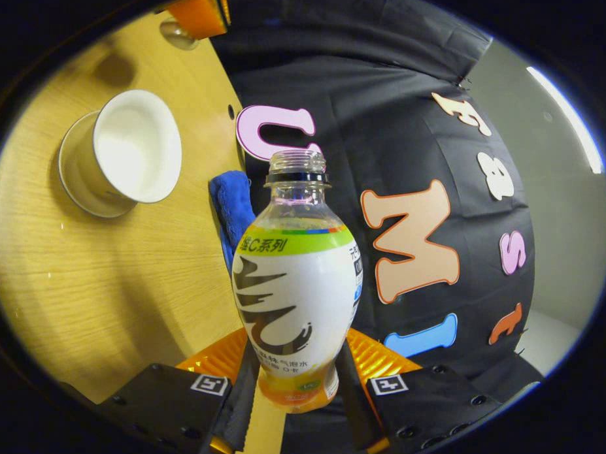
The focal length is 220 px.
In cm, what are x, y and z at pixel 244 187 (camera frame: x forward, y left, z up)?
(40.6, 11.9, 9.1)

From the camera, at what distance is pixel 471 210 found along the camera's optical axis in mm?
619

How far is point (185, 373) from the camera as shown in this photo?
5.5 centimetres

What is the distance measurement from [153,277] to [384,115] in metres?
0.918

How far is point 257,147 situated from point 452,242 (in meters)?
0.737

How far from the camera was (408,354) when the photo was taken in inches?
19.82

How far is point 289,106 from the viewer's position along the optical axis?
694 mm

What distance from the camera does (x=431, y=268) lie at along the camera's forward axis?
0.576 m

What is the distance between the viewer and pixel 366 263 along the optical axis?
59.5 cm

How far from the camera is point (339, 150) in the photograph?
0.663m

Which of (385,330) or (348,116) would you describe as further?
(348,116)

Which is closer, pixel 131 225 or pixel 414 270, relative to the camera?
pixel 131 225

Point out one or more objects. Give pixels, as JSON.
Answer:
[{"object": "teacup", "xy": [133, 149]}, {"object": "uncapped water bottle", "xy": [295, 299]}]

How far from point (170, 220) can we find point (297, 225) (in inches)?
8.47

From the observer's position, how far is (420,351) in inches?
19.80

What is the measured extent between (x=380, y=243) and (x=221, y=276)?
463 mm

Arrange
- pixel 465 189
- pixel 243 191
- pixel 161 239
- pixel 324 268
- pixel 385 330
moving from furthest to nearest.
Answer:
pixel 465 189 > pixel 385 330 > pixel 243 191 > pixel 161 239 > pixel 324 268

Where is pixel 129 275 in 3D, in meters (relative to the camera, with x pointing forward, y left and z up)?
(0.132, 0.152, -0.047)
